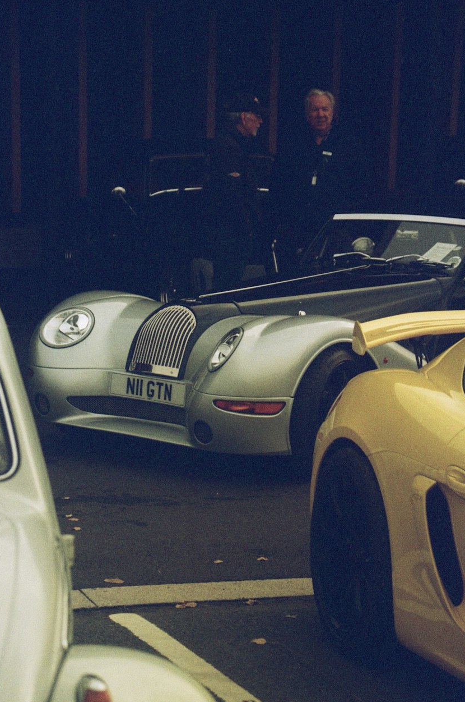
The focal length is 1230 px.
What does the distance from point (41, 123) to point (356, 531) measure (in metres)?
13.4

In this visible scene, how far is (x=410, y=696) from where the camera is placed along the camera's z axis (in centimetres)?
401

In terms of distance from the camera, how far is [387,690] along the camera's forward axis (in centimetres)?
404

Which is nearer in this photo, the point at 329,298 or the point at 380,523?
the point at 380,523

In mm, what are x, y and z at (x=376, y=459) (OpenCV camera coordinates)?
(468, 352, 4018)

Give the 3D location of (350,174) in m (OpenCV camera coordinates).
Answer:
(0.88, -1.32, 9.19)

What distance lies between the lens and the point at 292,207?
361 inches

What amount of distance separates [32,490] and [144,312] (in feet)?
15.2

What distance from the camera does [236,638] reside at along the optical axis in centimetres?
450

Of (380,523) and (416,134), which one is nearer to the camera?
(380,523)

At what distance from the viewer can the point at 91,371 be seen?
720 cm

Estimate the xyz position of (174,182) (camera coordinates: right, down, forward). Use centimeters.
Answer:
(-54, -158, 1158)

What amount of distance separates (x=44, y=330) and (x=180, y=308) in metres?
0.95

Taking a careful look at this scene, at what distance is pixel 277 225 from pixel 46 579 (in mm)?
6883

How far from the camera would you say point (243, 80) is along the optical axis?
56.9ft

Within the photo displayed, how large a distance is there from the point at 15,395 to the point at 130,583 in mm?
2310

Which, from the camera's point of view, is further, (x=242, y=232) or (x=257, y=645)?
(x=242, y=232)

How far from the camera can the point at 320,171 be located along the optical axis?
9.18 meters

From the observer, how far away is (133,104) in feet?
55.7

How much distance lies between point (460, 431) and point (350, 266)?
420cm

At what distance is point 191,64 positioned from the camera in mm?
17269

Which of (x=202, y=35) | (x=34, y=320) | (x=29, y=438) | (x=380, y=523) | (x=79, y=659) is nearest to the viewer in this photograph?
(x=79, y=659)

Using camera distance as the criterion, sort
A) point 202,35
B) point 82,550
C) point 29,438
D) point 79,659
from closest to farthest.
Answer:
point 79,659
point 29,438
point 82,550
point 202,35
